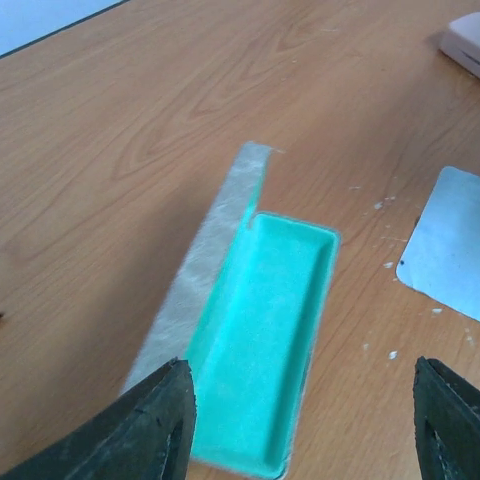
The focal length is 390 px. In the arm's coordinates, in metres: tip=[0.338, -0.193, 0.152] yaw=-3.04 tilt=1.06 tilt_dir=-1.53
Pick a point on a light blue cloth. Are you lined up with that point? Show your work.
Light blue cloth: at (477, 234)
Where the gripper would land if it went straight down: (277, 455)
Gap right in the image: about 0.157 m
Gap up in the image: about 0.161 m
Image right, in the arm's axes = (cos(yaw), sin(yaw)) = (cos(-3.04), sin(-3.04)) = (-0.995, -0.101)
Image up, in the arm's axes = (-sin(yaw), cos(yaw)) = (0.101, -0.995)
Move = gap right * image right + gap up * image up = 0.157 * (-0.995, -0.101) + 0.161 * (0.101, -0.995) = (-0.140, -0.176) m
Target = tip + move = (0.338, -0.193) + (-0.140, -0.176) = (0.198, -0.369) m
Distance to move = sqrt((-0.140)^2 + (-0.176)^2) = 0.225 m
Lined up (within 0.02 m)? 0.225 >= 0.02, so no
